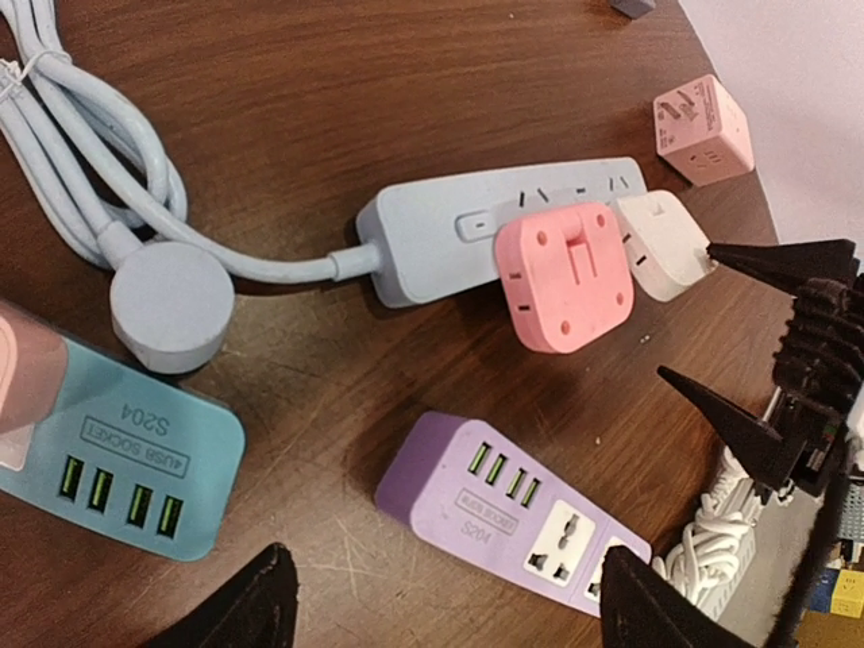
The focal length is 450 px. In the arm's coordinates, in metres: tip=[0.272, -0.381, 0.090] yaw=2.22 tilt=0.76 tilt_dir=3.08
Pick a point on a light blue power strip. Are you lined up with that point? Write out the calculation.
Light blue power strip: at (132, 458)
Where the gripper would land if lowered straight down: (334, 498)
Offset right in the picture ≈ -0.071 m
Offset up in the picture ≈ 0.020 m
Picture right, in the arm's axes = (cos(yaw), sin(yaw)) = (cos(2.22), sin(2.22)) = (-0.605, 0.797)
Picture up, in the arm's axes = (-sin(yaw), cos(yaw)) = (-0.797, -0.605)
Move = offset right × picture right + offset up × picture up = -0.071 × (-0.605, 0.797) + 0.020 × (-0.797, -0.605) = (0.027, -0.069) m
New position = tip + move = (0.272, -0.381) + (0.027, -0.069) = (0.299, -0.450) m
Length of the move = √(0.027² + (-0.069)²) = 0.074 m
Lined up (within 0.02 m)? 0.074 ≥ 0.02, so no
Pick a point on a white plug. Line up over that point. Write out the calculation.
White plug: at (664, 242)
Where the gripper would land if lowered straight down: (334, 498)
Offset right in the picture ≈ 0.139 m
Offset up in the picture ≈ 0.113 m
Picture right, in the arm's axes = (cos(yaw), sin(yaw)) = (cos(2.22), sin(2.22)) = (-0.605, 0.797)
Picture up, in the arm's axes = (-sin(yaw), cos(yaw)) = (-0.797, -0.605)
Move = offset right × picture right + offset up × picture up = 0.139 × (-0.605, 0.797) + 0.113 × (-0.797, -0.605) = (-0.174, 0.042) m
New position = tip + move = (0.272, -0.381) + (-0.174, 0.042) = (0.098, -0.339) m
Length of the move = √((-0.174)² + 0.042²) = 0.179 m
Lined up before the move (within 0.02 m)? 0.179 ≥ 0.02, so no
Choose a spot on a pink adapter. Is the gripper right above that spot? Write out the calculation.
Pink adapter: at (562, 257)
Where the gripper would land if lowered straight down: (334, 498)
Offset right in the picture ≈ 0.074 m
Offset up in the picture ≈ 0.094 m
Picture right, in the arm's axes = (cos(yaw), sin(yaw)) = (cos(2.22), sin(2.22)) = (-0.605, 0.797)
Picture up, in the arm's axes = (-sin(yaw), cos(yaw)) = (-0.797, -0.605)
Move = offset right × picture right + offset up × picture up = 0.074 × (-0.605, 0.797) + 0.094 × (-0.797, -0.605) = (-0.120, 0.002) m
New position = tip + move = (0.272, -0.381) + (-0.120, 0.002) = (0.152, -0.379) m
Length of the move = √((-0.120)² + 0.002²) = 0.120 m
Lined up (within 0.02 m)? 0.120 ≥ 0.02, so no
